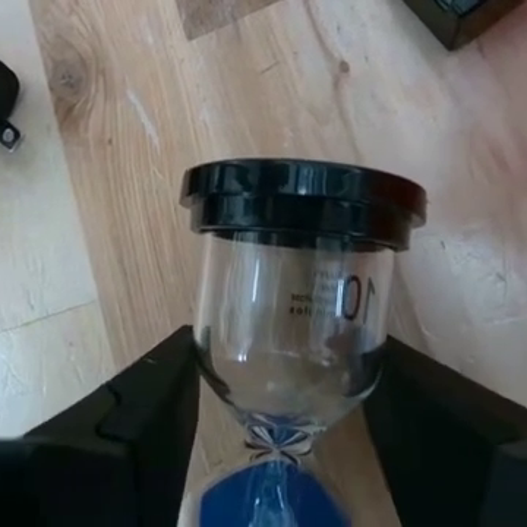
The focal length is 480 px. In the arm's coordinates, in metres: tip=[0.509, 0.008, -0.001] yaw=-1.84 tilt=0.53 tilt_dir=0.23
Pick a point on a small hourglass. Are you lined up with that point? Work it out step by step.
Small hourglass: at (308, 221)
Where the gripper would land: (280, 345)
Gap right in the image ≈ 0.011 m
Gap up in the image ≈ 0.022 m
Image right, in the arm's axes = (cos(yaw), sin(yaw)) = (cos(-1.84), sin(-1.84)) = (-0.266, -0.964)
Image up, in the arm's axes = (-sin(yaw), cos(yaw)) = (0.964, -0.266)
Move = gap right × image right + gap up × image up = 0.011 × (-0.266, -0.964) + 0.022 × (0.964, -0.266) = (0.018, -0.016) m
New position = tip + move = (0.509, 0.008) + (0.018, -0.016) = (0.527, -0.008) m
Distance to move = √(0.018² + (-0.016)²) = 0.024 m
Lined up (within 0.02 m)? 0.024 ≥ 0.02, so no
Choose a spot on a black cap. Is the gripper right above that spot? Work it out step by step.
Black cap: at (294, 196)
Where the gripper would land: (280, 345)
Gap right in the image ≈ 0.008 m
Gap up in the image ≈ 0.026 m
Image right, in the arm's axes = (cos(yaw), sin(yaw)) = (cos(-1.84), sin(-1.84)) = (-0.266, -0.964)
Image up, in the arm's axes = (-sin(yaw), cos(yaw)) = (0.964, -0.266)
Move = gap right × image right + gap up × image up = 0.008 × (-0.266, -0.964) + 0.026 × (0.964, -0.266) = (0.023, -0.015) m
New position = tip + move = (0.509, 0.008) + (0.023, -0.015) = (0.532, -0.007) m
Distance to move = √(0.023² + (-0.015)²) = 0.027 m
Lined up (within 0.02 m)? 0.027 ≥ 0.02, so no
